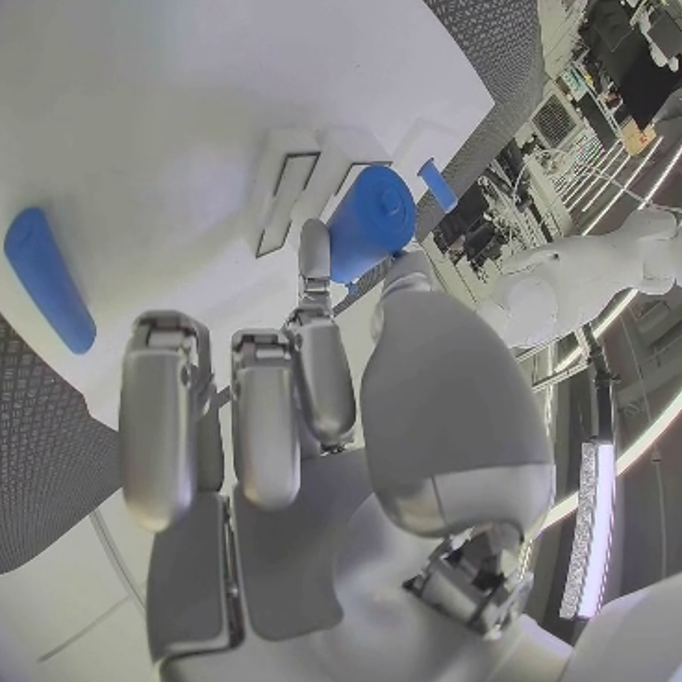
* **the spot at 499,63 camera range:** 5.3 inches.
* **straight-line distance the spot at 138,269 to the spot at 556,427:** 110.4 inches.
* **farther one between the spot at 138,269 and the spot at 556,427:** The spot at 556,427.
* **depth at the spot at 399,99:** 4.3 inches.
